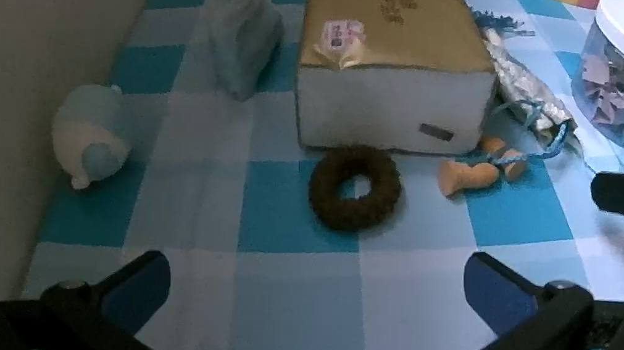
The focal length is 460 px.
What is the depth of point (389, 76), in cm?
20.4
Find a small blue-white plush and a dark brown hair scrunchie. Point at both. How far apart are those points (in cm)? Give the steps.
Small blue-white plush: pixel (91, 126), depth ≈ 20.1 cm
Dark brown hair scrunchie: pixel (337, 212), depth ≈ 20.2 cm
Gap across the image ≈ 12.4 cm
Depth gap = 20.2 - 20.1 = 0.1 cm
Straight-line distance = √(gap across the image² + depth gap²) = √(12.4² + 0.1²) = 12.4 cm
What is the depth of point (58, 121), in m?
0.201
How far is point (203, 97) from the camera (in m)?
0.274
